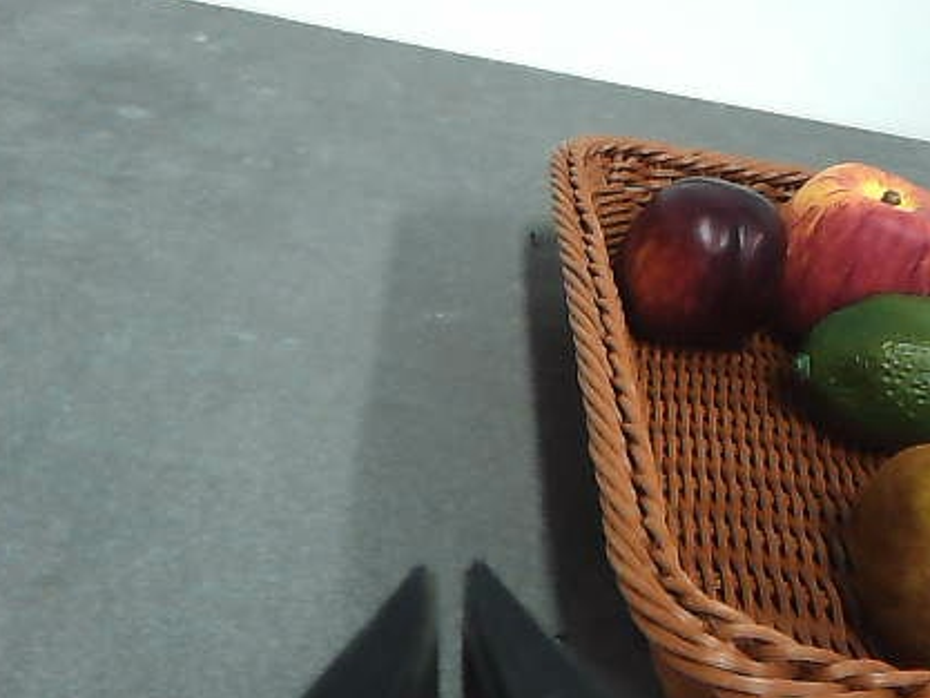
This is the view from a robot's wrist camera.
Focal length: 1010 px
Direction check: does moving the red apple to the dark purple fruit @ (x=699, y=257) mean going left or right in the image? left
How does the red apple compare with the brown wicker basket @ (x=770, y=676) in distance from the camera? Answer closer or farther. farther
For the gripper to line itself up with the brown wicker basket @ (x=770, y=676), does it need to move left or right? right
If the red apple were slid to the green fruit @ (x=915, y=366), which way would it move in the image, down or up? down
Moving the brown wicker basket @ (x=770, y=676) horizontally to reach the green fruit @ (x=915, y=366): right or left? right
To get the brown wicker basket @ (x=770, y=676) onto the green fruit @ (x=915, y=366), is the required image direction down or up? up
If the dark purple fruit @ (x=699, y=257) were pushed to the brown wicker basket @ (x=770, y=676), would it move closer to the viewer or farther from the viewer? closer
